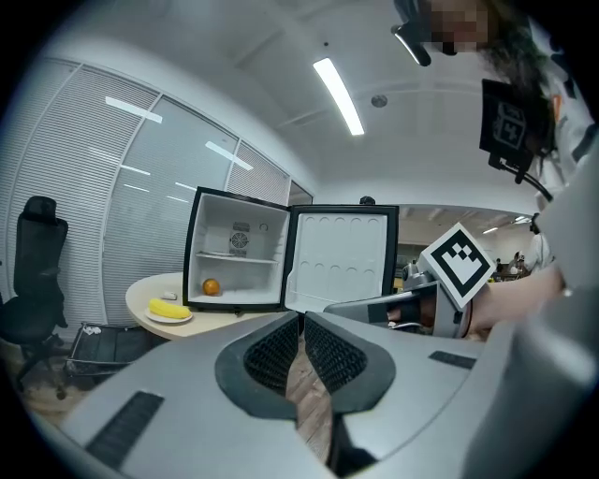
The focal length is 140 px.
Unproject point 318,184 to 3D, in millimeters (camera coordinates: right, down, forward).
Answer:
(415, -1287, 3132)

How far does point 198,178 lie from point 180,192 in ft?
0.819

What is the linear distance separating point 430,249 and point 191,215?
2.066 ft

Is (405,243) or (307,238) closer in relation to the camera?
(307,238)

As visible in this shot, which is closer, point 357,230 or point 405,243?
point 357,230

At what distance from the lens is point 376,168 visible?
245.7 centimetres

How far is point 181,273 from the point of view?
0.880 m

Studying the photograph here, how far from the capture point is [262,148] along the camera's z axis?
1871 mm

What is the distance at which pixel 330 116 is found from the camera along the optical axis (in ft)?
6.563

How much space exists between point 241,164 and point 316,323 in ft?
6.619

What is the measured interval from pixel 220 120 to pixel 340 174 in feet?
8.018

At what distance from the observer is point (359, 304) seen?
0.126 m

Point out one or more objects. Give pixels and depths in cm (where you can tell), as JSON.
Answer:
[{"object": "yellow curved banana", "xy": [168, 308]}, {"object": "small white fridge", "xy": [196, 250], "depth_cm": 48.2}, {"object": "small round orange", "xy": [211, 287], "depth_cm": 49.6}]

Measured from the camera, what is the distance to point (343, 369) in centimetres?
6.1

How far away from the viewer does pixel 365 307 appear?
12.2cm

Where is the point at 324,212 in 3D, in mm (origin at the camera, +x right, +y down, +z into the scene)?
(91, -106, 534)

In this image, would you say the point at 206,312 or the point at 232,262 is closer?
the point at 206,312

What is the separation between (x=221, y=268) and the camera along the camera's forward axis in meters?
0.662
